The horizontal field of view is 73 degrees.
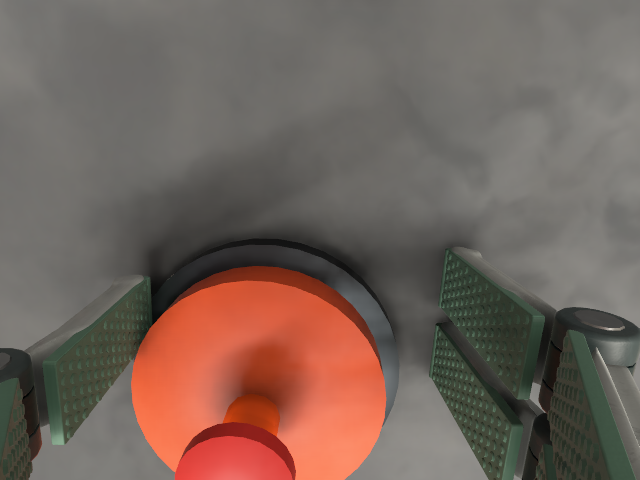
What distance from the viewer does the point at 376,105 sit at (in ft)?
0.56

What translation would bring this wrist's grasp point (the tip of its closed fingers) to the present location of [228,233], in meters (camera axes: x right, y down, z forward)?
(-0.029, -0.036, 0.012)

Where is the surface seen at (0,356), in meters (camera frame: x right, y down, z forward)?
(-0.083, 0.030, 0.113)

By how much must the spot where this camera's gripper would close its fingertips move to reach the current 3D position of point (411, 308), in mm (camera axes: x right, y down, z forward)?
(49, -3, 19)

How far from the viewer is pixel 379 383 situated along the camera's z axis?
0.545 feet

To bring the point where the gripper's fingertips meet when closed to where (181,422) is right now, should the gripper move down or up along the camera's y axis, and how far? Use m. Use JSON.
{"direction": "down", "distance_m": 0.036}

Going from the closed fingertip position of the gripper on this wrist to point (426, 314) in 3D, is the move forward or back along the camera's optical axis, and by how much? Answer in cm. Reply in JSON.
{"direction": "forward", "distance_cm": 1.9}

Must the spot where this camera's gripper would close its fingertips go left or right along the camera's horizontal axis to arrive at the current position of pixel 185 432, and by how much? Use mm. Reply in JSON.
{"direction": "left", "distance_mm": 42}

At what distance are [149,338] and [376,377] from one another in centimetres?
8.7

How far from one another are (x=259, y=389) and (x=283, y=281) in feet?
0.13

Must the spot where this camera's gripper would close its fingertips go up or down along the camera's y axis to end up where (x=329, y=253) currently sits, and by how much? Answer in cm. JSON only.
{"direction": "up", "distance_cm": 2.8}

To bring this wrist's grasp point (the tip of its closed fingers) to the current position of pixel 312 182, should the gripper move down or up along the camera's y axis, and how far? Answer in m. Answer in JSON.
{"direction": "up", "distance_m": 0.057}

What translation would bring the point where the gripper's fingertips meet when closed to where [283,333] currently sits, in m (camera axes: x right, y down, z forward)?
(-0.004, 0.000, -0.016)

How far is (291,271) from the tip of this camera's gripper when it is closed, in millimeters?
21

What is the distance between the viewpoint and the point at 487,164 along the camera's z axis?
17.4cm

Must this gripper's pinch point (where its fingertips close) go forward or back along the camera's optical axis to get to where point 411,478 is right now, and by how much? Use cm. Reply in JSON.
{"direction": "forward", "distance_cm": 4.2}

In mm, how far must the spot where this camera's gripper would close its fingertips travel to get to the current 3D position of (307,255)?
28

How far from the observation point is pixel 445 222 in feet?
0.59

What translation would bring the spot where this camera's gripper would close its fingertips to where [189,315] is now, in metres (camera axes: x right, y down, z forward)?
(-0.038, -0.006, -0.013)

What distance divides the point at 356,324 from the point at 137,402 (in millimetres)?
92
